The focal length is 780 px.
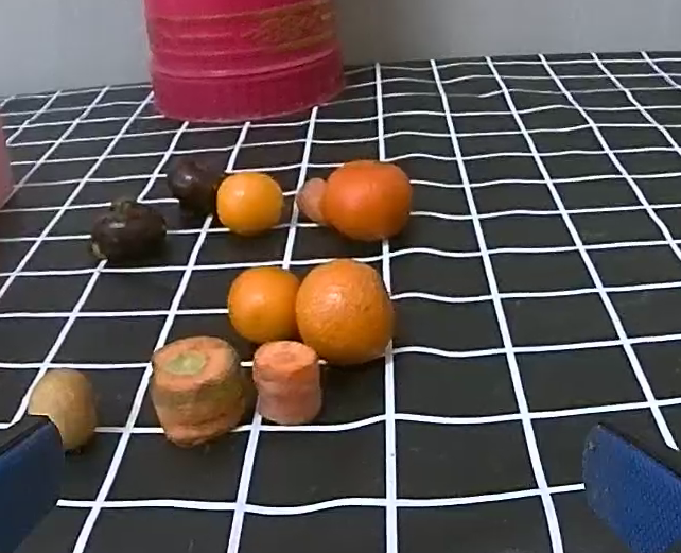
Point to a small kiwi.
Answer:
(65, 404)

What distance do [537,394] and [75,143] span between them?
1.332ft

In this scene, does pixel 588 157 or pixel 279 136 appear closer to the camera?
pixel 588 157

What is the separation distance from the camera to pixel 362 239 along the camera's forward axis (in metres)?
0.387

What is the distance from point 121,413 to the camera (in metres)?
0.290

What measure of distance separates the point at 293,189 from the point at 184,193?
0.217 ft

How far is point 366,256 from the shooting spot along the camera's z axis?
0.381 metres

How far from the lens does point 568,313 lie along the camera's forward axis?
0.326 meters

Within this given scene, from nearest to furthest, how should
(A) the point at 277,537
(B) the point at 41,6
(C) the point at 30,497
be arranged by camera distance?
(C) the point at 30,497, (A) the point at 277,537, (B) the point at 41,6

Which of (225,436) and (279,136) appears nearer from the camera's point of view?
(225,436)

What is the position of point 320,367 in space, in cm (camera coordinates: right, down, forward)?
(-0.7, 3.5, 30.4)

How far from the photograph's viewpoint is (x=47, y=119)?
61.7cm

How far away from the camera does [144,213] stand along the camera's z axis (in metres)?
0.395

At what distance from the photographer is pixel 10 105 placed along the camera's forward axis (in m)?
0.667

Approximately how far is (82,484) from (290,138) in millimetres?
323

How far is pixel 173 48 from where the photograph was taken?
55.8 cm

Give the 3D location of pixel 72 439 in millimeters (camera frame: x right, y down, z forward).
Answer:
(-93, 58, 264)

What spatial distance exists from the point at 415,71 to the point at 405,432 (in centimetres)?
43.6
